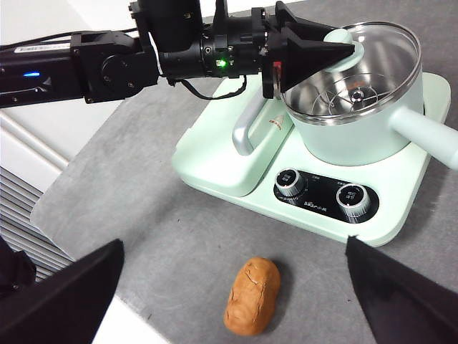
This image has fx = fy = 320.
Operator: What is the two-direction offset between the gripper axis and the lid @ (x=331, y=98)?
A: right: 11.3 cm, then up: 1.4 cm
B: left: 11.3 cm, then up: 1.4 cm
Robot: A
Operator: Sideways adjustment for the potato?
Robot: Right: 1.8 cm.
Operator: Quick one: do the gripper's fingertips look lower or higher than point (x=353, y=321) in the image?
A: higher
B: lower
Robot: A
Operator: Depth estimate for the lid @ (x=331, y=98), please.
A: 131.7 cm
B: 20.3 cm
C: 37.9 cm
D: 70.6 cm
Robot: C
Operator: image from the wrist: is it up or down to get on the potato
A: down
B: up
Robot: A
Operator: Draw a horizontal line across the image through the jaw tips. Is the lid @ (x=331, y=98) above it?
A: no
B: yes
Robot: B
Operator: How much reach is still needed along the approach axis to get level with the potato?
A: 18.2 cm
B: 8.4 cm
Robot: A
